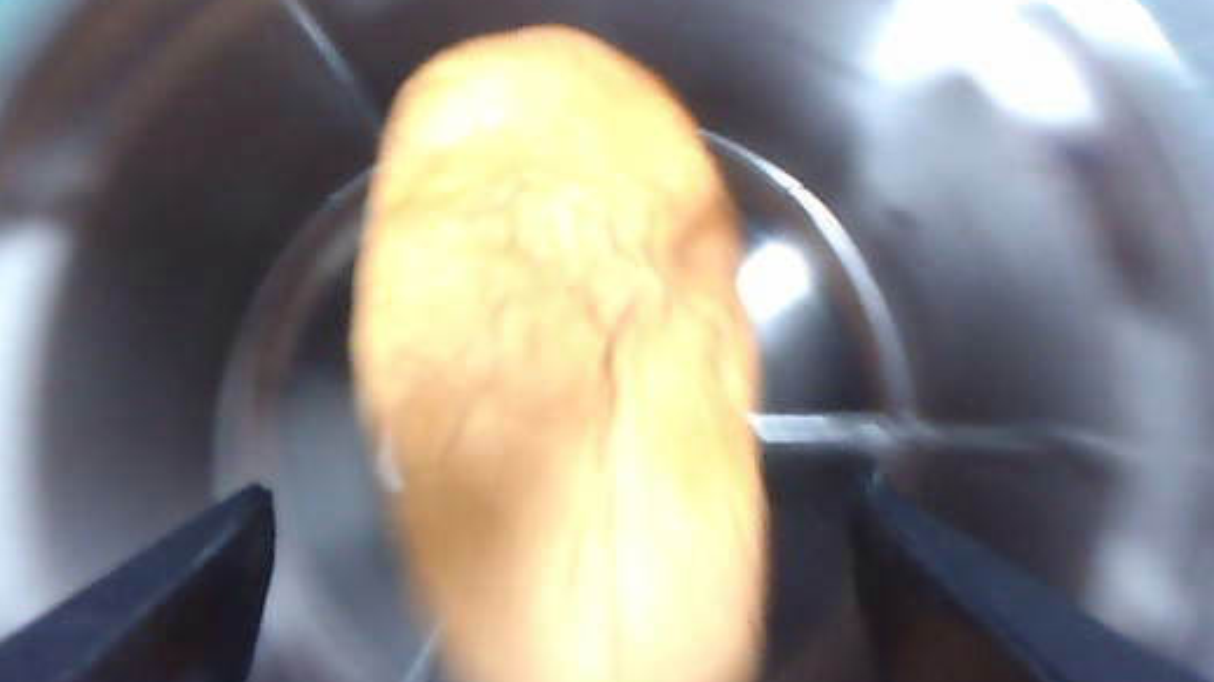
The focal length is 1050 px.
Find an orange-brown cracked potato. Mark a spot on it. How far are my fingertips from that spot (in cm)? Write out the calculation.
Where the fingertips would meet: at (568, 517), depth ≈ 12.3 cm
Orange-brown cracked potato: at (563, 385), depth ≈ 12.6 cm
Forward = object depth − fingertip depth = 12.6 − 12.3 = 0.3 cm
Right of the fingertips ≈ -0.1 cm
Down from the fingertips ≈ -1.5 cm
Distance = √(forward² + right² + down²) = √(0.3² + (-0.1)² + (-1.5)²) = 1.5 cm
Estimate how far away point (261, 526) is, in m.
0.118
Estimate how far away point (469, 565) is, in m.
0.127
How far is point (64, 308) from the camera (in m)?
0.160
